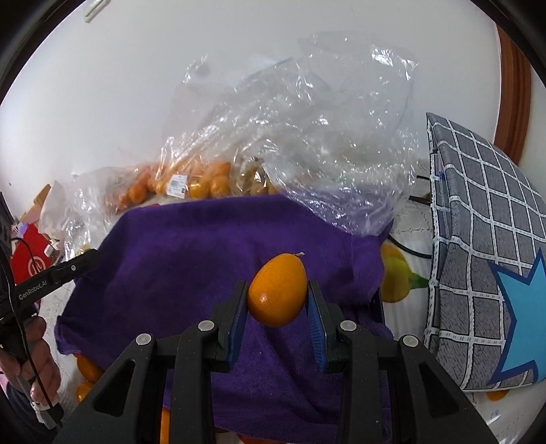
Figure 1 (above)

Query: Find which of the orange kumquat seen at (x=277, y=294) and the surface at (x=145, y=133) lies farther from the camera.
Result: surface at (x=145, y=133)
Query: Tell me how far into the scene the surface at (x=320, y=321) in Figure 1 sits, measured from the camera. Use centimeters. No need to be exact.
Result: 8
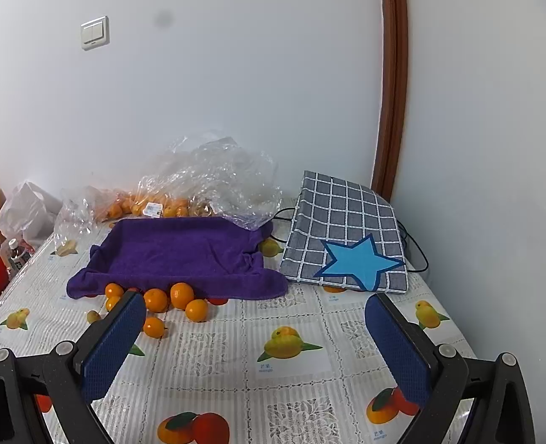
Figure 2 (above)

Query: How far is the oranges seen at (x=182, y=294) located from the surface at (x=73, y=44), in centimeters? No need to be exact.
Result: 74
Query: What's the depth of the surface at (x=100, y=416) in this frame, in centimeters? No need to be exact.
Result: 20
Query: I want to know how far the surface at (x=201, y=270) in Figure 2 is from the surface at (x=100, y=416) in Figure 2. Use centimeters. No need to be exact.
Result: 31
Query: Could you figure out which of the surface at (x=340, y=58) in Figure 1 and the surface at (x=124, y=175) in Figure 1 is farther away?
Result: surface at (x=124, y=175) in Figure 1
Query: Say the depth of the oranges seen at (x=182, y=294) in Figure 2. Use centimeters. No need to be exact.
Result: 37
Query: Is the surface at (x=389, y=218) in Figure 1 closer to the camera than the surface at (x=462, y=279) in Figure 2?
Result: yes
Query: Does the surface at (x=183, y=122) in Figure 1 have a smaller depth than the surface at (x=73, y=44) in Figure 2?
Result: yes
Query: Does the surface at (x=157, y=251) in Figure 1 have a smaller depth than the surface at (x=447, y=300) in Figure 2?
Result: yes
